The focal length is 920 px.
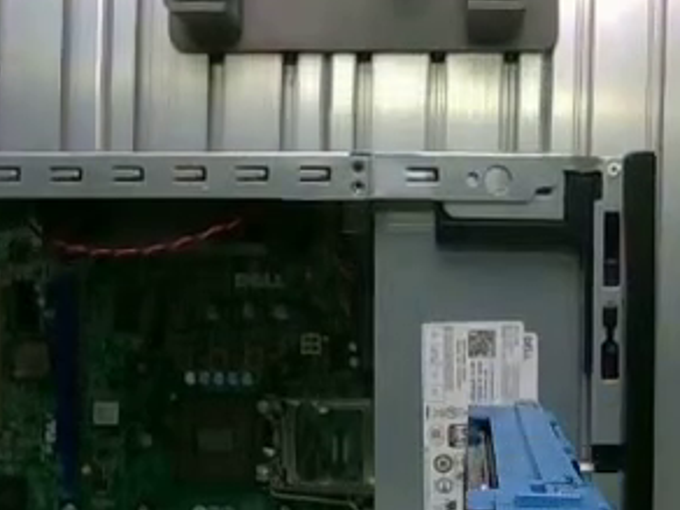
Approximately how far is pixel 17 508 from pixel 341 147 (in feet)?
0.828

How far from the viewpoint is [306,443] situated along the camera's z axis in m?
0.476

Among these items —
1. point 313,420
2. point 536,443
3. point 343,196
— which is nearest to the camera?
point 536,443

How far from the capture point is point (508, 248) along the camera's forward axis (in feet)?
1.092

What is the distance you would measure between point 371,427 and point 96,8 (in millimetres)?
267

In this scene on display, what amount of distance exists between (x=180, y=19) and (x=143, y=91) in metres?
0.055

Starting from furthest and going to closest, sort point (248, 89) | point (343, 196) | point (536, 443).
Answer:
point (248, 89) → point (343, 196) → point (536, 443)

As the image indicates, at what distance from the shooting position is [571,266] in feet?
1.082

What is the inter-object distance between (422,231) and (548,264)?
0.047 metres

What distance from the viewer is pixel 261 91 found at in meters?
0.506

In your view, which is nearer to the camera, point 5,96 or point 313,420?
point 313,420

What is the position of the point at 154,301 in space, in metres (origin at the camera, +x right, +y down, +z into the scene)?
(-0.094, 0.025, 0.492)

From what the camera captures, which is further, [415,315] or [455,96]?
[455,96]

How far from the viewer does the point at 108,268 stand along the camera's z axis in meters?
0.496

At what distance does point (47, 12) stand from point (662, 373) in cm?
38.2

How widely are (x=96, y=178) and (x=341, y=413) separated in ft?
0.634

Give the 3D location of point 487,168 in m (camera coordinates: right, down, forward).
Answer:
(0.052, -0.030, 0.322)

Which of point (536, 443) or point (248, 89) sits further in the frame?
point (248, 89)

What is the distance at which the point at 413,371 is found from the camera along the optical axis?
33.6cm

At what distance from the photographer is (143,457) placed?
49.0cm

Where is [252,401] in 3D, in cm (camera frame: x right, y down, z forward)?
(-4.4, 7.6, 48.3)

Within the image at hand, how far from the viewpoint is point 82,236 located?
492 millimetres

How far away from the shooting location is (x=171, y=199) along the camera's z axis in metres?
0.336
